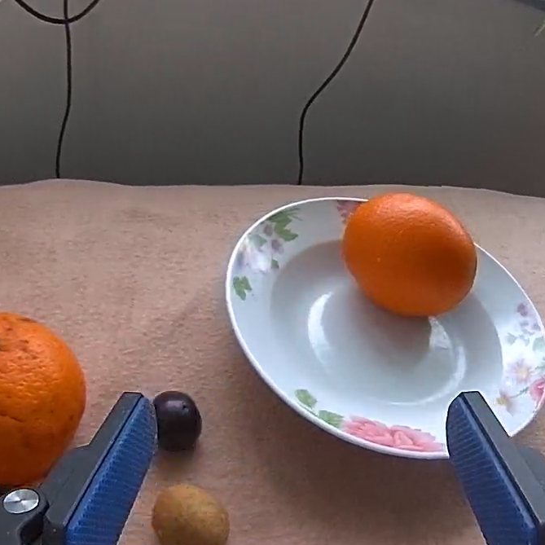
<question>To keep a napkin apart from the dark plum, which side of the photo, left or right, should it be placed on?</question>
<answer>right</answer>
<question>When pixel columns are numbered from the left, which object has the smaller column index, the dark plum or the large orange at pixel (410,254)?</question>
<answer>the dark plum</answer>
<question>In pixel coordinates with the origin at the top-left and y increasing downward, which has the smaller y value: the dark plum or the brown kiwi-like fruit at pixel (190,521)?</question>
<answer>the dark plum</answer>
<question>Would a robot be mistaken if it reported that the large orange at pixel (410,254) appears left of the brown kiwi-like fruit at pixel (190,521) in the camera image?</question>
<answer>yes</answer>
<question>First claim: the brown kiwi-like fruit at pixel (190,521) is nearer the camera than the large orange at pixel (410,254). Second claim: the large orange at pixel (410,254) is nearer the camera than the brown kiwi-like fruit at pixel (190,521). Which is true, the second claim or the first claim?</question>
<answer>the first claim</answer>
